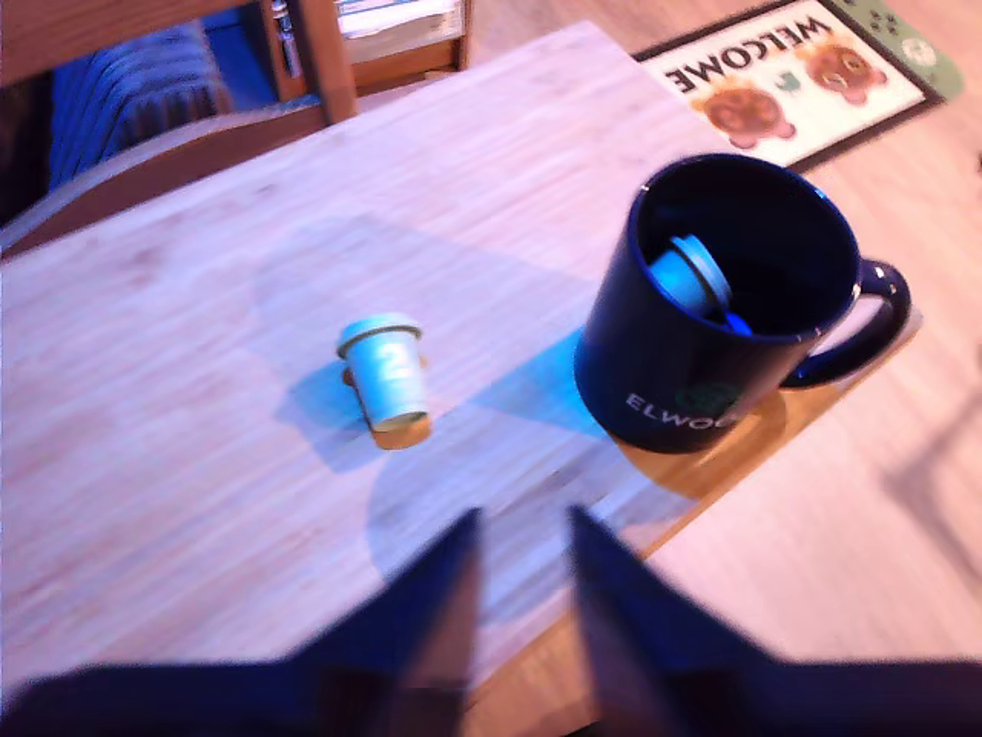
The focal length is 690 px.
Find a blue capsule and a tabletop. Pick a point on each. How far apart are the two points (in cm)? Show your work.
Blue capsule: at (695, 283), depth ≈ 27.5 cm
Tabletop: at (169, 459), depth ≈ 28.1 cm
Offset in the image plane ≈ 22.3 cm
Depth offset = 28.1 - 27.5 = 0.6 cm
Distance = √(offset in the image plane² + depth offset²) = √(22.3² + 0.6²) = 22.3 cm
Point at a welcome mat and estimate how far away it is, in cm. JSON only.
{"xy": [781, 69], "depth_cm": 154.3}
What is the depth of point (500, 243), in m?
0.35
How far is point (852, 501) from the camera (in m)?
1.09
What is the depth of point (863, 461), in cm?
112.8
